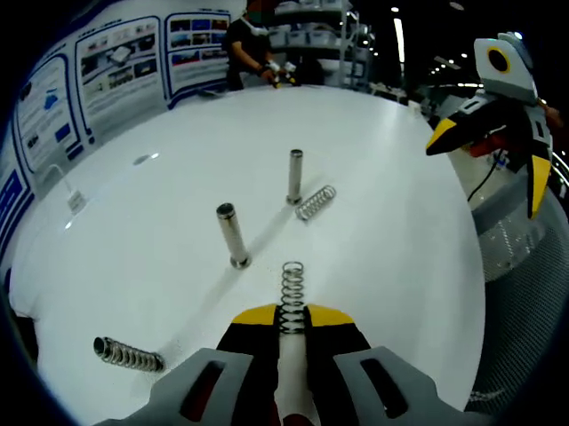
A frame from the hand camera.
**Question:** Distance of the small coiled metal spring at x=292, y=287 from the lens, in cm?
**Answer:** about 13.2 cm

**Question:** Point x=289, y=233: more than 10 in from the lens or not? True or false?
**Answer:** false

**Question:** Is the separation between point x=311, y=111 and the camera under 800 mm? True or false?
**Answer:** true

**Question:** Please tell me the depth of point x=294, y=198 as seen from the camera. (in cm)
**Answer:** about 19.4 cm

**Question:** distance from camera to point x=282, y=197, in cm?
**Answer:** about 20.7 cm

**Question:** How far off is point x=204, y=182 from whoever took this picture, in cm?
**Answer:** about 22.8 cm

